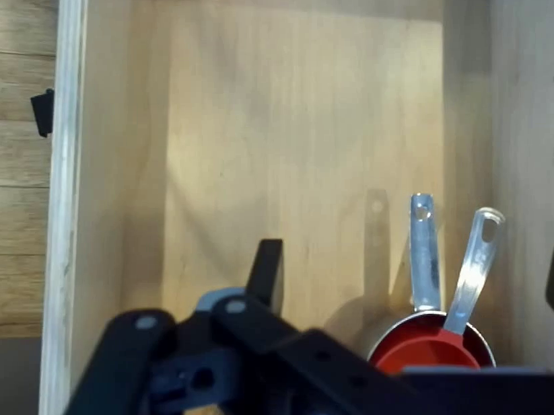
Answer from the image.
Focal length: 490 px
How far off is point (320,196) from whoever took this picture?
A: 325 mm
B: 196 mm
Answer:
A: 325 mm
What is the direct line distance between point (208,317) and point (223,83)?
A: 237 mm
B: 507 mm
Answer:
A: 237 mm
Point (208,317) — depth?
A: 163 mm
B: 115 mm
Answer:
B: 115 mm
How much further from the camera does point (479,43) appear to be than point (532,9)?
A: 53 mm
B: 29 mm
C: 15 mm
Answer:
A: 53 mm
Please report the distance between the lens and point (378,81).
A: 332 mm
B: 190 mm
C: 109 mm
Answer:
A: 332 mm
